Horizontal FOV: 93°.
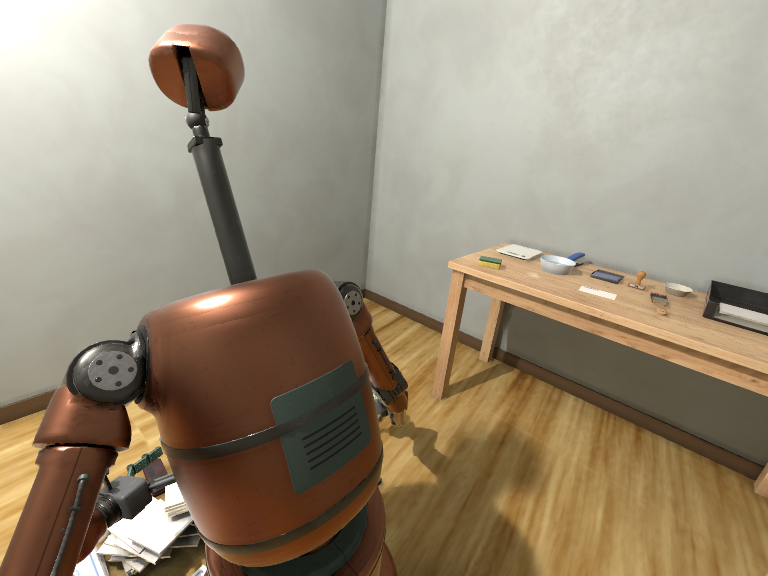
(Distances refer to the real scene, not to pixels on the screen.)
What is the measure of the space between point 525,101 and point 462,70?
43.2 centimetres

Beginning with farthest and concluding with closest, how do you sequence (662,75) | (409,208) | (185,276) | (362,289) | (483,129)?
(362,289), (409,208), (483,129), (185,276), (662,75)

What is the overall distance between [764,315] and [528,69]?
1.462 m

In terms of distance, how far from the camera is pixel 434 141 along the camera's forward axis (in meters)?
2.274

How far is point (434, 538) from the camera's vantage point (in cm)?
123.5

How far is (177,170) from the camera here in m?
1.705

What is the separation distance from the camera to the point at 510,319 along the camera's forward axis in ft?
7.232

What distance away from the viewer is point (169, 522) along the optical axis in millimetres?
1084

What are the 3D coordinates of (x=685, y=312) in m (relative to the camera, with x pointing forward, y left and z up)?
(1.325, -1.100, -0.089)

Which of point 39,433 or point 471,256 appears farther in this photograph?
point 471,256

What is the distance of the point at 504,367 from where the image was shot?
224.5 centimetres

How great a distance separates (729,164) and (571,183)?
57.4 cm

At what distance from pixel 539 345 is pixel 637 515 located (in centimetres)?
90.9

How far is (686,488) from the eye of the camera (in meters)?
1.520

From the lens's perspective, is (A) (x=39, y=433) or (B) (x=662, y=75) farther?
(B) (x=662, y=75)

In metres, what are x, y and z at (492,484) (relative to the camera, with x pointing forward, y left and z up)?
(1.454, -0.434, -0.787)

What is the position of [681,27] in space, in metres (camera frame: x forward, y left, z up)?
(1.432, -1.173, 1.027)

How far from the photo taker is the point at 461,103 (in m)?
2.101

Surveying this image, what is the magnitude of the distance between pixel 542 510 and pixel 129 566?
4.503 ft

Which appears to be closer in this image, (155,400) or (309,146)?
(155,400)

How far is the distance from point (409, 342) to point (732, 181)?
174.5 centimetres

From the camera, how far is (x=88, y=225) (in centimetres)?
152.4

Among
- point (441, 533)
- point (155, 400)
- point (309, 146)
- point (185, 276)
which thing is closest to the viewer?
point (155, 400)
